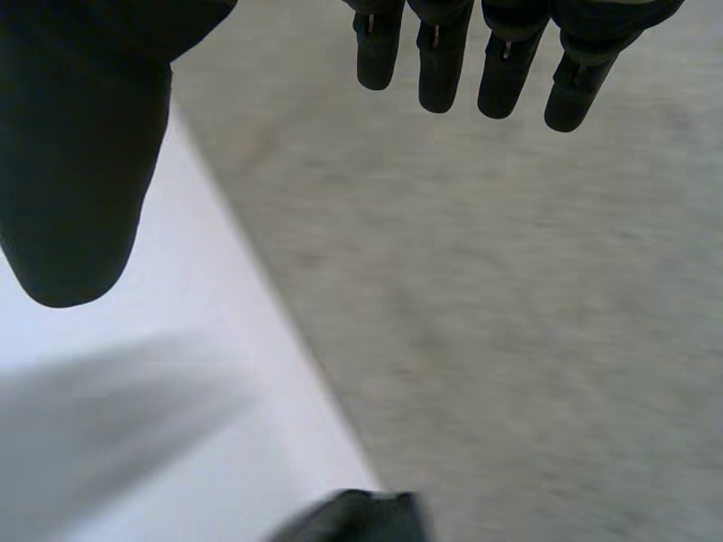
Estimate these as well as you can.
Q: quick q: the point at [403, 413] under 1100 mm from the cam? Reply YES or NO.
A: YES.
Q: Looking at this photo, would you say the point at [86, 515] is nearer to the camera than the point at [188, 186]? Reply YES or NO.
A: YES.
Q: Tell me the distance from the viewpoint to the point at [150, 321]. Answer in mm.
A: 374 mm.
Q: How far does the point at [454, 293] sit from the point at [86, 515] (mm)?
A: 463 mm.
